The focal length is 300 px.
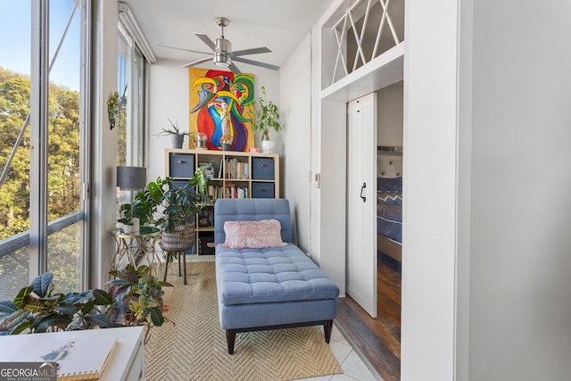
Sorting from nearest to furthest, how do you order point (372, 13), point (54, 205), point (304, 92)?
point (54, 205) < point (372, 13) < point (304, 92)

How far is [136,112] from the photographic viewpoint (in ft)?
12.4

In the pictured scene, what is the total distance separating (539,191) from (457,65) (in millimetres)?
665

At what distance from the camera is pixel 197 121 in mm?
4336

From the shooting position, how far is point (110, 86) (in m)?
2.41

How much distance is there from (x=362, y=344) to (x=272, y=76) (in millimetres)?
3851

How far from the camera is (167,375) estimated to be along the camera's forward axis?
5.88 ft

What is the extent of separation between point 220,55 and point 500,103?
100 inches

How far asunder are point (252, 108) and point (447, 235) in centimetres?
382

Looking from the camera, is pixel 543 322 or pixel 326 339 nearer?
pixel 543 322

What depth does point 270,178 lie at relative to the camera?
4.23 m

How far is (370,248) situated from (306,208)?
0.99 metres

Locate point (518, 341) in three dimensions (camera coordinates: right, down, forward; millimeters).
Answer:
(997, 645, 1264)

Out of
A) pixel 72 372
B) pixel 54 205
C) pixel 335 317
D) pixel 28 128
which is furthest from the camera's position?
pixel 335 317

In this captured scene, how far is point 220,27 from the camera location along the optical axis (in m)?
3.19

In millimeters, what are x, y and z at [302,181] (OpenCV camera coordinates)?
(206, -106, 3506)

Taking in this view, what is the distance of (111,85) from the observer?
243 centimetres

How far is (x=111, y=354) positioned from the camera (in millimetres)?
873

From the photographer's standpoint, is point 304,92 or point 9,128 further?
point 304,92

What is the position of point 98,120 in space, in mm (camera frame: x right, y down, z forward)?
(-1417, -534, 2240)

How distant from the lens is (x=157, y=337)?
218 cm

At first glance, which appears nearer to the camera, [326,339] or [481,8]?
[481,8]

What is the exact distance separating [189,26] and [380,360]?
357cm
